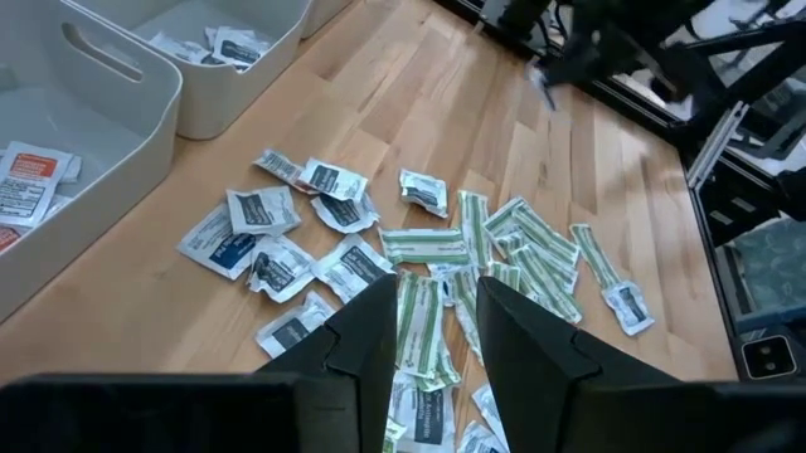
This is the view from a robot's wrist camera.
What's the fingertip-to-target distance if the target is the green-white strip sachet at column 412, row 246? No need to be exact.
10 in

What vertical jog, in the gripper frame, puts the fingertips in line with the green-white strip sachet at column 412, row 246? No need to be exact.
3 in down

